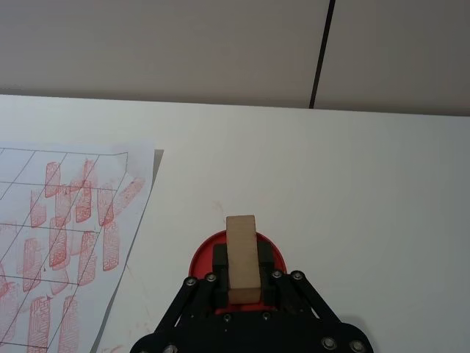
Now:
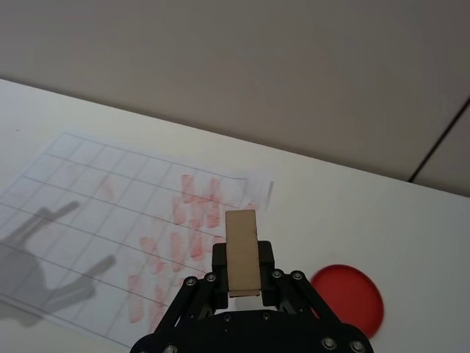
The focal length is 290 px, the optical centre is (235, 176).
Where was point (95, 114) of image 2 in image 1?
out of view
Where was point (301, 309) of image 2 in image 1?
on the gripper
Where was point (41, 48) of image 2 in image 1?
out of view
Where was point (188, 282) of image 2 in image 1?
on the gripper
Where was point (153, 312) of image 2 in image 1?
out of view
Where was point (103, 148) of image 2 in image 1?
out of view
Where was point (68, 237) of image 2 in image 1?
out of view
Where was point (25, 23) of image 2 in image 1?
out of view
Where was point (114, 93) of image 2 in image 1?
out of view
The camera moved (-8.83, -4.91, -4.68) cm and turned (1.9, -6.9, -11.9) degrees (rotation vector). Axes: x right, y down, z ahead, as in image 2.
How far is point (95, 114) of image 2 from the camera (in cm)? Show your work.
Match in image 1: out of view, so can't triangulate
Depth by eye ≈ 39.8 cm
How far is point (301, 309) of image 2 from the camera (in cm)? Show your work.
Match in image 1: it moves with the camera, so can't triangulate
Depth by eye ≈ 12.8 cm
